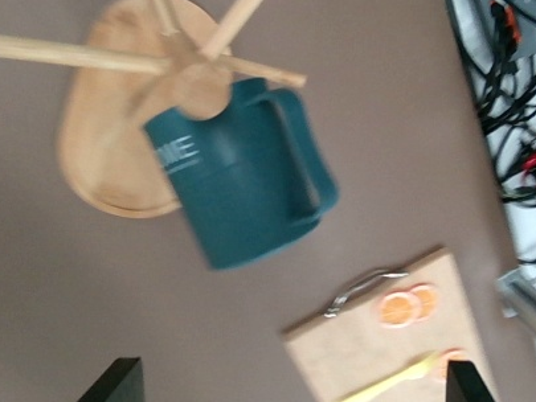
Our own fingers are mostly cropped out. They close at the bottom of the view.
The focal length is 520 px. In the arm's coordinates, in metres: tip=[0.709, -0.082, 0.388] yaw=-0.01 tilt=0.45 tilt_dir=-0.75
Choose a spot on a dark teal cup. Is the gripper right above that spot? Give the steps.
Dark teal cup: at (248, 185)
Going straight down, the gripper lands at: (225, 224)
Offset right in the picture ≈ 0.014 m
Offset up in the picture ≈ 0.021 m
Picture right, in the arm's axes = (cos(yaw), sin(yaw)) = (cos(-0.01), sin(-0.01)) = (1.000, -0.010)
Picture up, in the arm's axes = (-sin(yaw), cos(yaw)) = (0.010, 1.000)
Move = offset right · picture right + offset up · picture up = 0.014 · (1.000, -0.010) + 0.021 · (0.010, 1.000) = (0.014, 0.021) m
New position = tip + move = (0.709, -0.082) + (0.014, 0.021) = (0.723, -0.061) m
Length of the move = √(0.014² + 0.021²) = 0.025 m
Lined up (within 0.02 m)? 0.025 ≥ 0.02, so no
